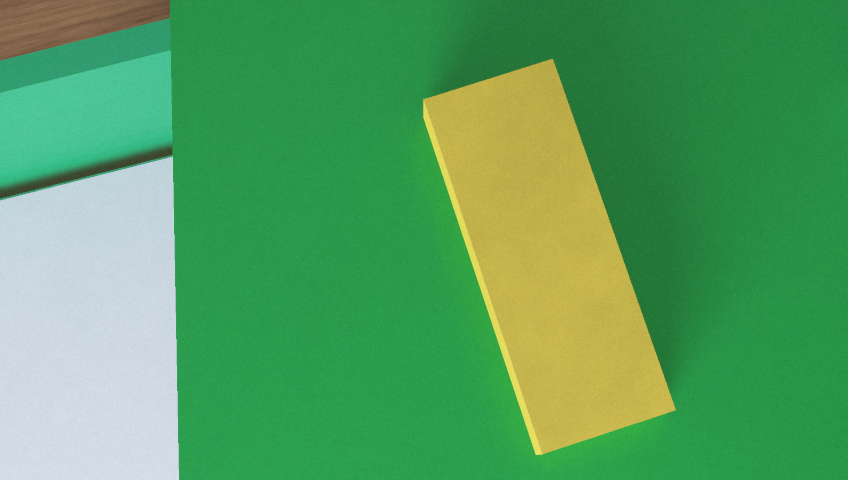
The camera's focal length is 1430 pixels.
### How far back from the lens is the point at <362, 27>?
23.4 in

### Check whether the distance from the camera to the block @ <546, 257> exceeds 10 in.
yep

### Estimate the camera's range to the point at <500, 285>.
21.6 in

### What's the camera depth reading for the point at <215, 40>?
23.4 in

